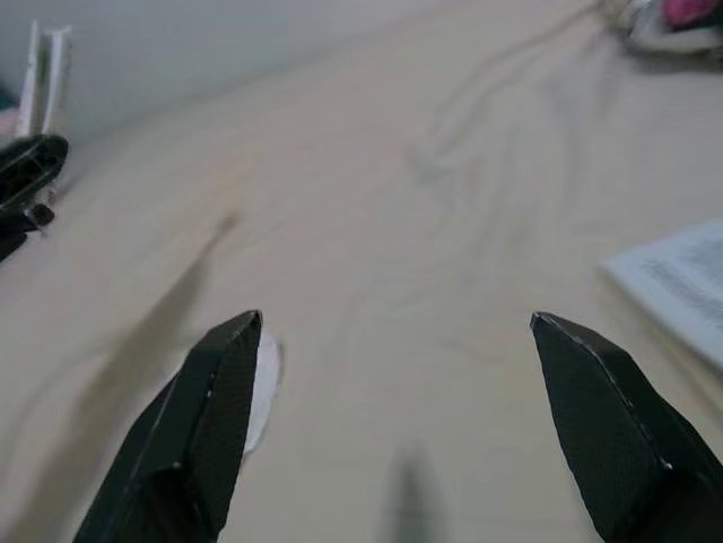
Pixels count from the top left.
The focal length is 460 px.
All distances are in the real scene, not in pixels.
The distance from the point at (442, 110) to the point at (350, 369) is 32.8 cm.
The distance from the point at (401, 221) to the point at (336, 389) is 15.7 cm.
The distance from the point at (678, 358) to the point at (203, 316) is 31.8 cm.
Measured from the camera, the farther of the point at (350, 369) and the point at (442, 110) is the point at (442, 110).
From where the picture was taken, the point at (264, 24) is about 85.8 cm away.
